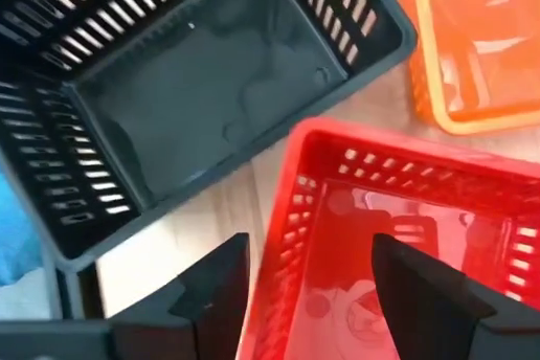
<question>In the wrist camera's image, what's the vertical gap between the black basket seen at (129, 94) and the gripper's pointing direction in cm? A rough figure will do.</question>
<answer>Go 4 cm up.</answer>
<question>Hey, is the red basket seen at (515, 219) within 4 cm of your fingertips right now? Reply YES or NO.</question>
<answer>NO</answer>
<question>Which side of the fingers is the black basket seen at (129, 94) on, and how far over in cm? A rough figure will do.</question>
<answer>Something like 9 cm left.</answer>
